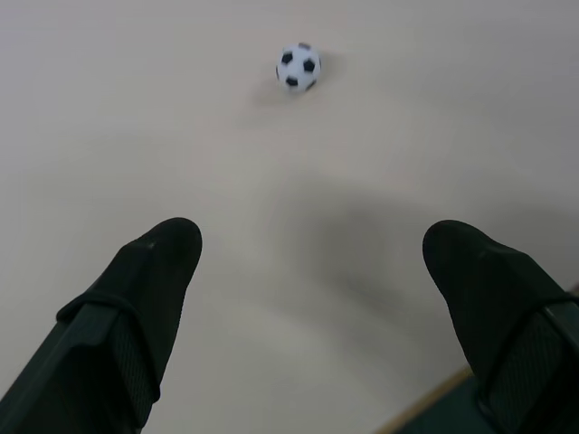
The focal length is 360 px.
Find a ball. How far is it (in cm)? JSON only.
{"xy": [299, 67], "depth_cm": 18.6}
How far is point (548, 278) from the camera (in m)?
0.067
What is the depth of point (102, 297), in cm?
6.3
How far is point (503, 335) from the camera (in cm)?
6.8
